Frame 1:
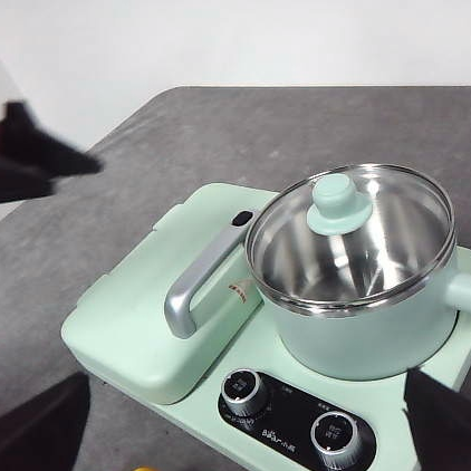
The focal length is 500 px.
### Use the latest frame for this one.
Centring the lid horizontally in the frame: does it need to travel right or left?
left

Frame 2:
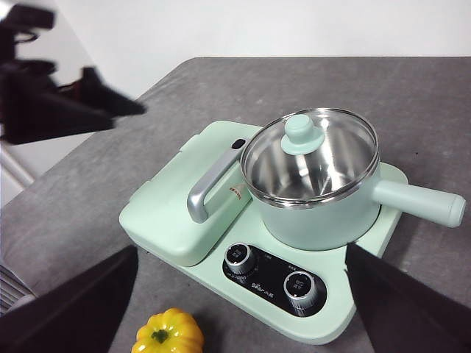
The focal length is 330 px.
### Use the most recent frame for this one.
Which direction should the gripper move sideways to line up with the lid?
right

